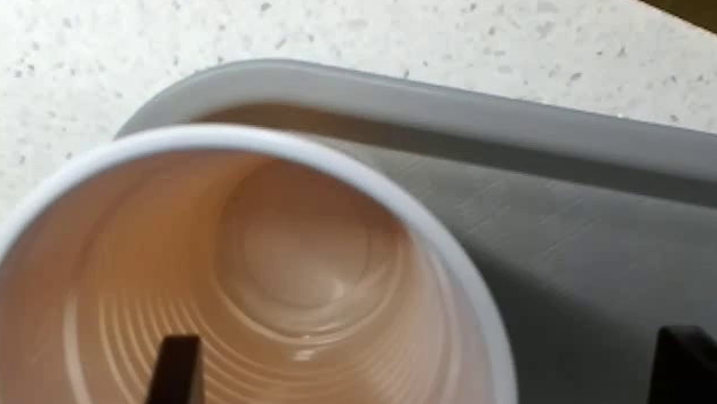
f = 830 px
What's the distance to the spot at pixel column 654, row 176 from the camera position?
Estimated at 9 in.
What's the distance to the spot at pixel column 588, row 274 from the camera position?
Estimated at 10 in.
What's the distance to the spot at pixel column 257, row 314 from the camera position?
Estimated at 9 in.
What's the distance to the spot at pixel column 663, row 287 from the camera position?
Estimated at 10 in.
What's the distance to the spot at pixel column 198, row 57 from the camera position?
Estimated at 10 in.
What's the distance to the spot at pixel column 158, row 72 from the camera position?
Estimated at 10 in.
